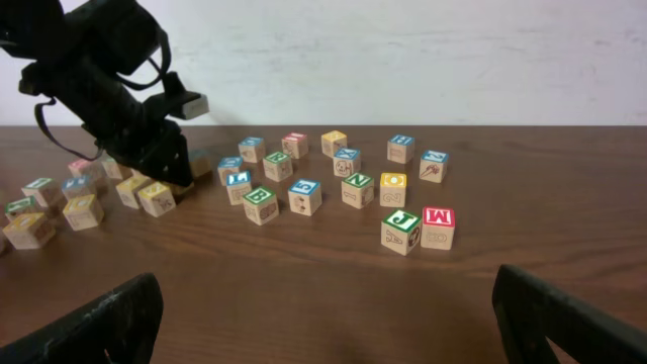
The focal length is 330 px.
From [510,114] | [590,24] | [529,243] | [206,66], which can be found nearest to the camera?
[529,243]

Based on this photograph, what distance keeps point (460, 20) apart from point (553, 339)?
0.54 metres

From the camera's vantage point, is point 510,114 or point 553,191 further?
point 510,114

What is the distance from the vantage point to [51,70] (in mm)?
293

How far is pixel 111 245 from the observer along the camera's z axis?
1.247 feet

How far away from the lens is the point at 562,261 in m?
0.31

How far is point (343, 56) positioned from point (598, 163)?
0.41 m

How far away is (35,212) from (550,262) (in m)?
0.59

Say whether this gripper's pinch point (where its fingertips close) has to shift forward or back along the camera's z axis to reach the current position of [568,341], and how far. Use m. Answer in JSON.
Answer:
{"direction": "back", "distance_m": 0.028}

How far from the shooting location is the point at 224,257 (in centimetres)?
34.8

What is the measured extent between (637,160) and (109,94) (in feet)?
2.18

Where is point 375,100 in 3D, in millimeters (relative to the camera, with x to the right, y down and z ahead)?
(100, -144, 593)

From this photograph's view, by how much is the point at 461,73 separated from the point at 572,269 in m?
0.36

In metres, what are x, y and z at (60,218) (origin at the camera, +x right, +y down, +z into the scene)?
(-0.347, 0.051, 0.433)

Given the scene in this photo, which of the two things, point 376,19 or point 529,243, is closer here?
point 529,243

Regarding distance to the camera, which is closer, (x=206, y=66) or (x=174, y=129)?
(x=174, y=129)

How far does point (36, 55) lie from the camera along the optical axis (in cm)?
27.4

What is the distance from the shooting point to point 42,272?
1.149 ft

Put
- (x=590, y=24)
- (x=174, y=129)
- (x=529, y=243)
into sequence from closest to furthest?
(x=529, y=243), (x=174, y=129), (x=590, y=24)

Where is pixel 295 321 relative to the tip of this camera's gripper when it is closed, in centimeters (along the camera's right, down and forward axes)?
(-2.1, 8.4, 18.2)

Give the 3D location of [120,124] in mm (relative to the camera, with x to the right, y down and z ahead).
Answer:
(-216, -60, 353)

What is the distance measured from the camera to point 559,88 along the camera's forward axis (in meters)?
0.53

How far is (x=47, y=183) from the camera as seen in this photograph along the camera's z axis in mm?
454

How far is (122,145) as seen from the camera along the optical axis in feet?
1.20

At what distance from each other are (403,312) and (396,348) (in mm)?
32

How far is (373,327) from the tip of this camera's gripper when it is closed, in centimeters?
19.6

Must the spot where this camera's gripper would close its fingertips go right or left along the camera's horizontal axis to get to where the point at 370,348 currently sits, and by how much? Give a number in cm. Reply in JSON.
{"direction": "right", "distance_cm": 3.9}
